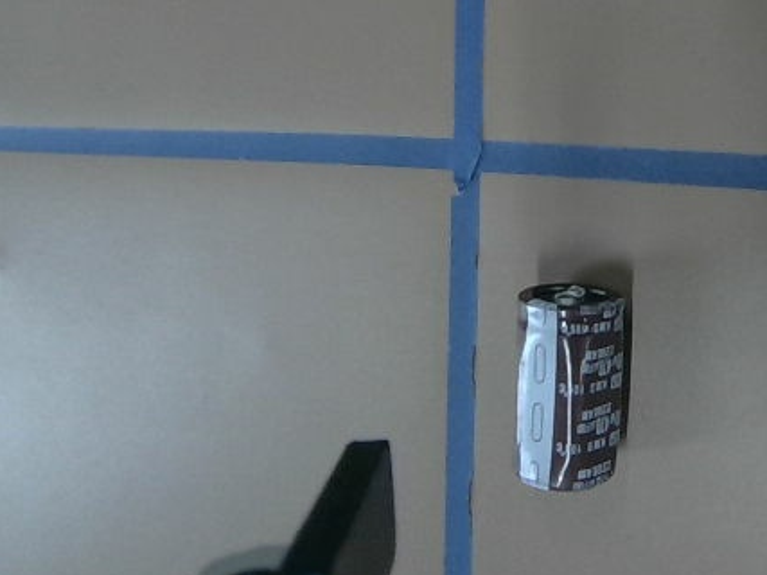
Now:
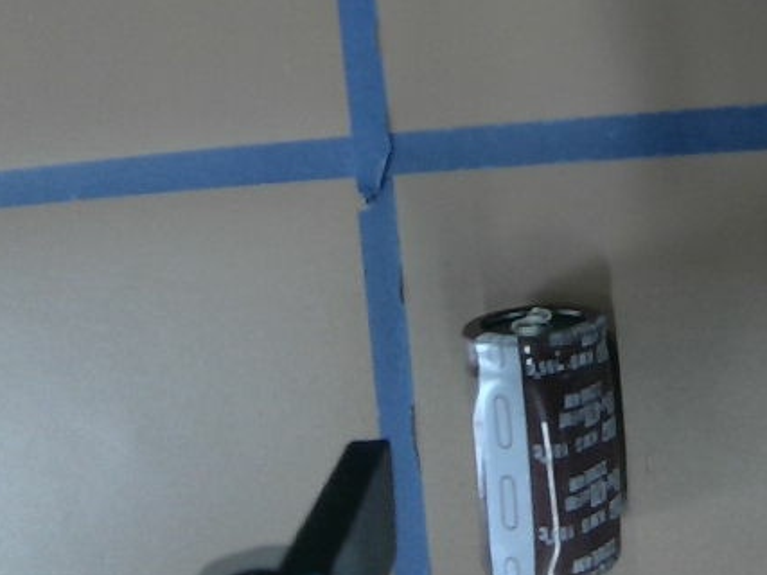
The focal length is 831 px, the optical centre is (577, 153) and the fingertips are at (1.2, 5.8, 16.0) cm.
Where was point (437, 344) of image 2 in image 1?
[498, 302]
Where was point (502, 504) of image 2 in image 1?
[532, 422]
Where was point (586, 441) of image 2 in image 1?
[598, 386]
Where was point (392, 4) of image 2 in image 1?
[496, 44]
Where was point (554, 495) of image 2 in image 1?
[570, 420]
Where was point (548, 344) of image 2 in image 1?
[579, 312]
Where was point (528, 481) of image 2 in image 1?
[553, 408]
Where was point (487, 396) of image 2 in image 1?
[531, 344]
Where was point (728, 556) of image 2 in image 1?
[695, 488]
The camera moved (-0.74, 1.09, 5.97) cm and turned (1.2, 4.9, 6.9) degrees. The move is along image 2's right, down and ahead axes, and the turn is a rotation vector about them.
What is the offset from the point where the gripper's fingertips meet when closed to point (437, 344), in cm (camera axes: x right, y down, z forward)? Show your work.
In image 1: (498, 302)
Lens distortion: small, but the point shifts too little to triangulate reliably
Depth ≈ 19.6 cm
Right of the camera = (x − centre x) × depth ÷ focal length = (437 − 577) × 19.6 ÷ 831 = -3.3 cm
Down from the camera = (y − centre y) × depth ÷ focal length = (344 − 153) × 19.6 ÷ 831 = 4.5 cm
Offset = (right, down, depth) − fingertips = (-3.3, 4.5, 19.6) − (1.2, 5.8, 16.0) = (-4.5, -1.3, 3.6) cm
If I closed now, would that point be between the fingertips? no
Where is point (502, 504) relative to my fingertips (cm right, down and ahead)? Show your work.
In image 1: (532, 422)
Lens distortion: small
Corrected for the turn = (532, 422) rotated by (-1.2, -4.9, -6.9) degrees = (494, 451)
Disparity in y = 451 − 504 = -53 px
Pixels from centre = 451 − 153 = 298 px
Depth = (focal length × move down − pixels from centre × move ahead) ÷ disparity = (831 × 1.09 − 298 × 5.97) ÷ (-53) = (905.79 − 1779.06) ÷ (-53) = -873.27 ÷ (-53) = 16.5 cm
Right of the camera = (x − centre x) × depth ÷ focal length = (502 − 577) × 16.5 ÷ 831 = -1.5 cm
Down from the camera = (y − centre y) × depth ÷ focal length = (504 − 153) × 16.5 ÷ 831 = 7.0 cm
Offset = (right, down, depth) − fingertips = (-1.5, 7.0, 16.5) − (1.2, 5.8, 16.0) = (-2.7, 1.2, 0.5) cm
If I closed now, would that point be between the fingertips? maybe
